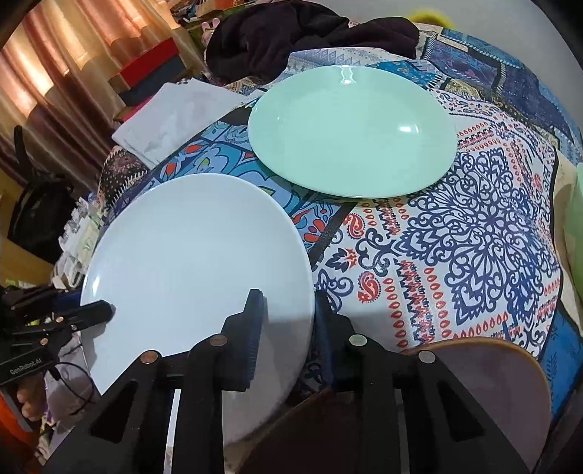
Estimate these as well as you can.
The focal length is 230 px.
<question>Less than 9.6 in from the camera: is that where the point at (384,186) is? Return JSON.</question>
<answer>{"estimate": true}</answer>
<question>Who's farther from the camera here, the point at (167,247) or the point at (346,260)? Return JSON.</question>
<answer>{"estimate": "point at (167,247)"}</answer>
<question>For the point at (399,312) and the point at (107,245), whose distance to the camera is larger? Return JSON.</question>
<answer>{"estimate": "point at (107,245)"}</answer>
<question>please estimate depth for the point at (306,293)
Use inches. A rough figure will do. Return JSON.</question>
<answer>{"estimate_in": 4}</answer>
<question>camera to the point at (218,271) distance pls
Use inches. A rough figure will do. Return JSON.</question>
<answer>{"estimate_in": 5}</answer>
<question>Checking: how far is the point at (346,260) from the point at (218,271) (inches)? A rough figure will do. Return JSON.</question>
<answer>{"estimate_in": 3}</answer>
